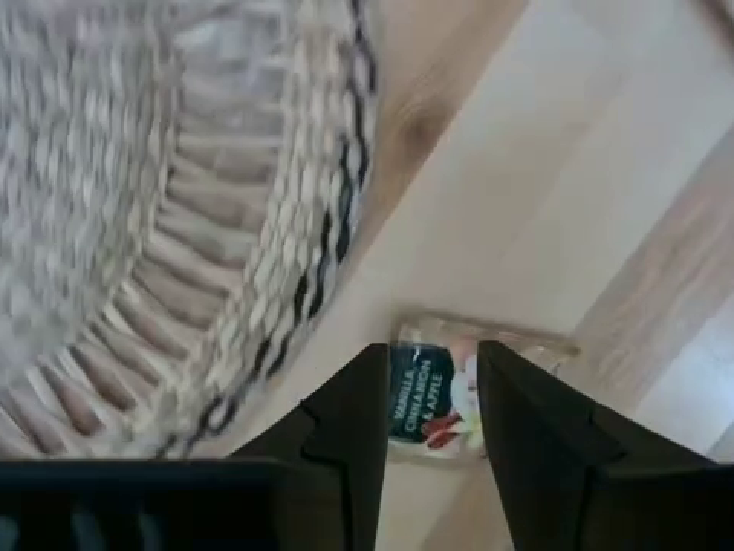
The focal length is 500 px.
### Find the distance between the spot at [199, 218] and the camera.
17.5 centimeters.

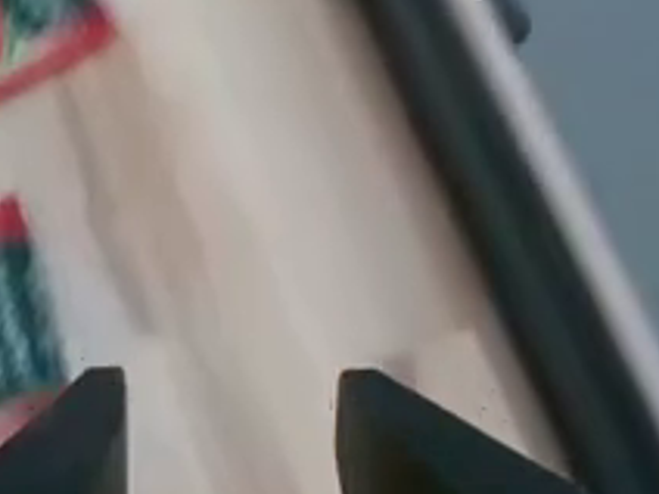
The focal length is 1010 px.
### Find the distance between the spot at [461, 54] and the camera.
30.9 centimeters.

